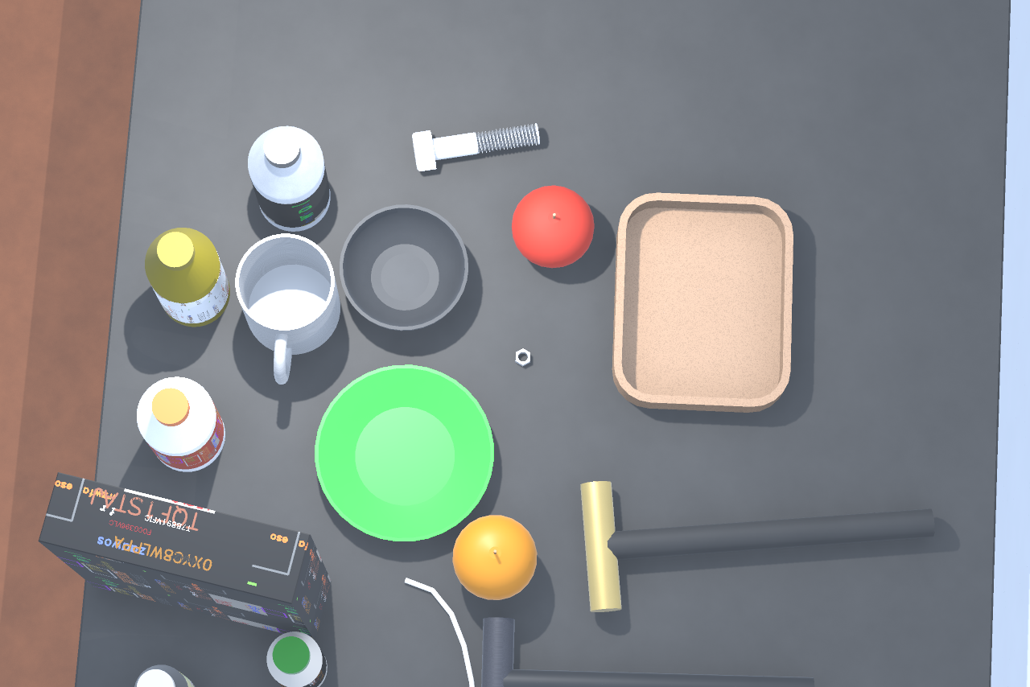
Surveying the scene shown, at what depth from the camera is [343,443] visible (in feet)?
7.74

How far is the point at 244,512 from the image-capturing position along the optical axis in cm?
235.6

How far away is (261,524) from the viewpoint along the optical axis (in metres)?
2.05

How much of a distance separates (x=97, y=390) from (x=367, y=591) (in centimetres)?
85.7

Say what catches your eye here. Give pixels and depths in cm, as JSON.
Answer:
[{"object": "mug", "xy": [288, 297], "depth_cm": 239.1}]

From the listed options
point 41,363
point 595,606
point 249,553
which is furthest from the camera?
point 41,363

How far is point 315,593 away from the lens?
7.273ft

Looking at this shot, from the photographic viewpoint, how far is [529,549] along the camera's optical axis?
2299 millimetres

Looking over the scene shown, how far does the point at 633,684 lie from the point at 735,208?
0.43 meters

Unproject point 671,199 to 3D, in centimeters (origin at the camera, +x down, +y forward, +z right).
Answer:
(-12.6, 238.8, 13.8)

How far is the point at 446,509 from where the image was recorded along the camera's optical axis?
2346 millimetres

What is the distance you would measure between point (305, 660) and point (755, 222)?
569 mm

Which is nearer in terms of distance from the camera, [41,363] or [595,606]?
[595,606]

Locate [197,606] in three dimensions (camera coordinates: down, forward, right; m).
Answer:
(0.221, 2.283, -0.267)

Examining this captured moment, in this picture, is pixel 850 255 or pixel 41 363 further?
pixel 41 363

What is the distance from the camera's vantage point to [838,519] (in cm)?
234.0

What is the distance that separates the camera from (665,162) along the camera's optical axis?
2.42 metres

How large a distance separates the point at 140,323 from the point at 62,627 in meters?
0.77
